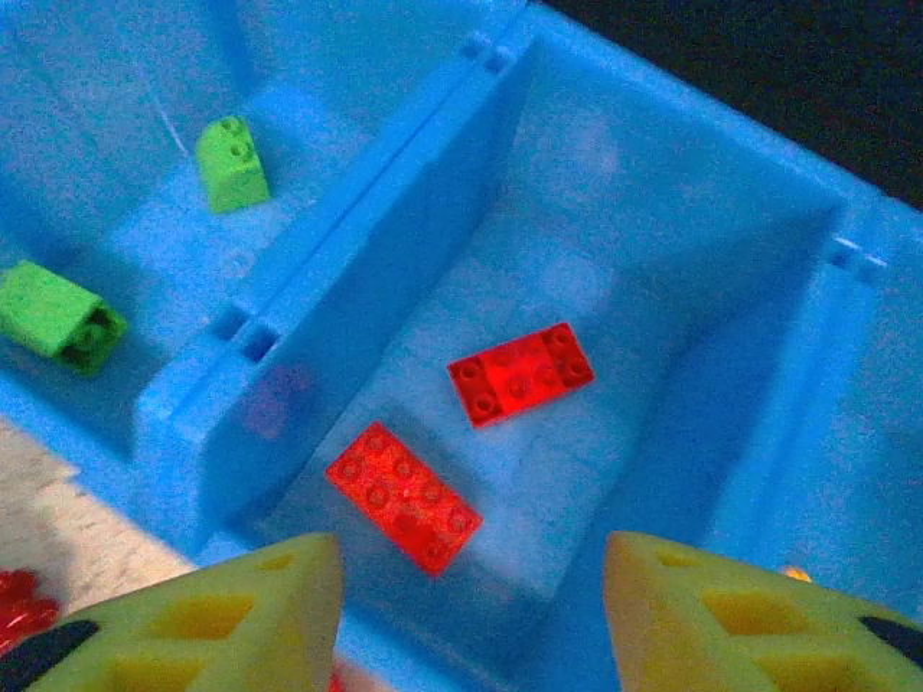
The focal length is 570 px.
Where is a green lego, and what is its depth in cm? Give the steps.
Location: (232, 173)
Edges: (217, 121), (241, 207)
Size in pixels = √((241 − 217)² + (207 − 121)²) = 89 px
Physical size ≈ 4.2 cm
Depth = focal length × physical size / size in pixels = 570 × 4.2 / 89 = 26.9 cm
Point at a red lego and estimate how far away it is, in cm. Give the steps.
Location: (380, 475)
Edges: (351, 447), (459, 550)
Size in pixels = √((459 − 351)² + (550 − 447)²) = 149 px
Physical size ≈ 6.3 cm
Depth = focal length × physical size / size in pixels = 570 × 6.3 / 149 = 24.1 cm
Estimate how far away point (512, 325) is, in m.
0.29
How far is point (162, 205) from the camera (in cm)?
29.2
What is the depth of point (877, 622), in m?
0.06
